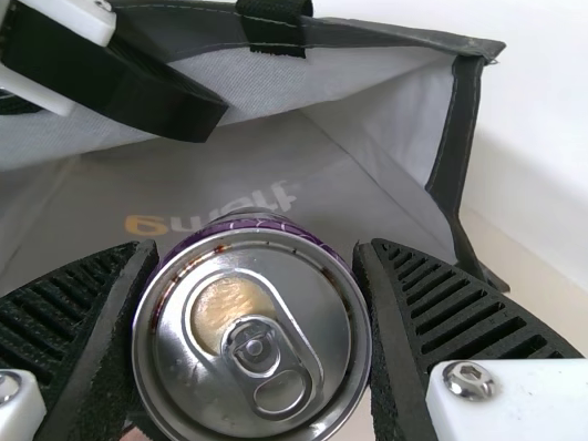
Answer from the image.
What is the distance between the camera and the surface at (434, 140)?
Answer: 21.2 cm
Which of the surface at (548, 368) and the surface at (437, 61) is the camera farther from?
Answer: The surface at (437, 61)
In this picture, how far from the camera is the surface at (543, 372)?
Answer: 6.5 cm
